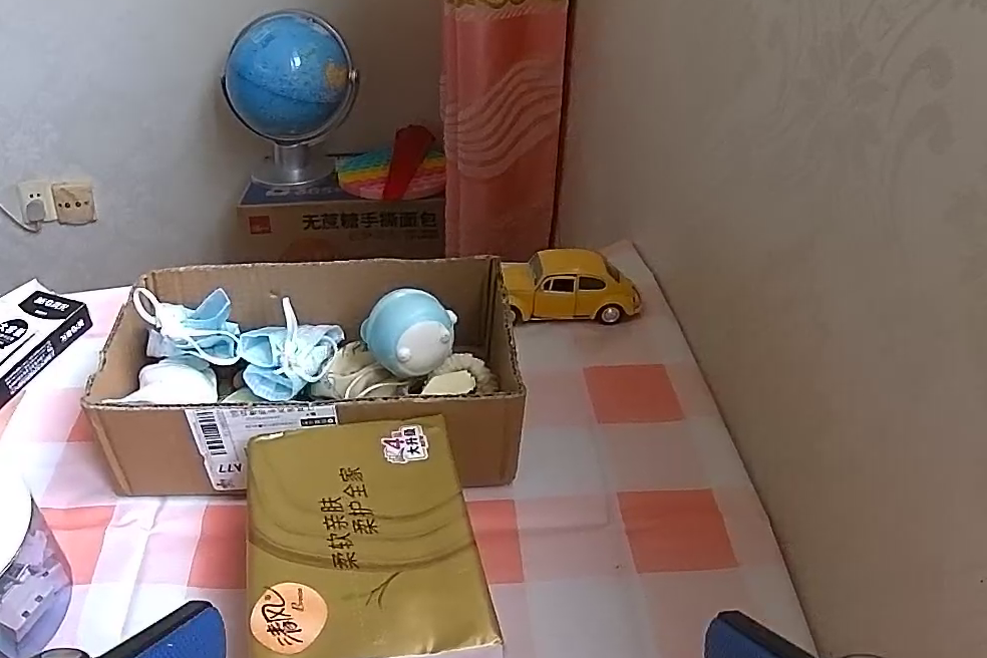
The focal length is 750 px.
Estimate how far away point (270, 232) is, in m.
1.126
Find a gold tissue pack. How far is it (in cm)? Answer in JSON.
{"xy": [364, 566], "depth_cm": 29.0}
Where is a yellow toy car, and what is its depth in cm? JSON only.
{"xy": [575, 290], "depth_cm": 51.1}
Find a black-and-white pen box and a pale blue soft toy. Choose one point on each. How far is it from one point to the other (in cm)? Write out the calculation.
Black-and-white pen box: pixel (3, 370), depth: about 45.5 cm
Pale blue soft toy: pixel (409, 335), depth: about 38.7 cm
Difference in the image plane: about 29.8 cm
Depth difference = 45.5 - 38.7 = 6.8 cm
Distance = sqrt(difference in the image plane^2 + depth difference^2) = sqrt(29.8^2 + 6.8^2) = 30.6 cm
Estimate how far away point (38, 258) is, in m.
1.354
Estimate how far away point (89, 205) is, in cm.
129.3
